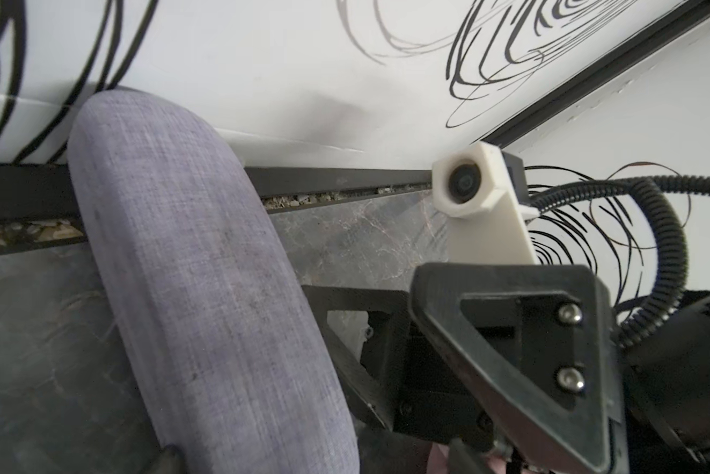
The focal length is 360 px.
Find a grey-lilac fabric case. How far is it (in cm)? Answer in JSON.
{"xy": [216, 323], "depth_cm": 10.0}
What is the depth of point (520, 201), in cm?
18.6
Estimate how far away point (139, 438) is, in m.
0.110
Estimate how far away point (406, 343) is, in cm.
18.3
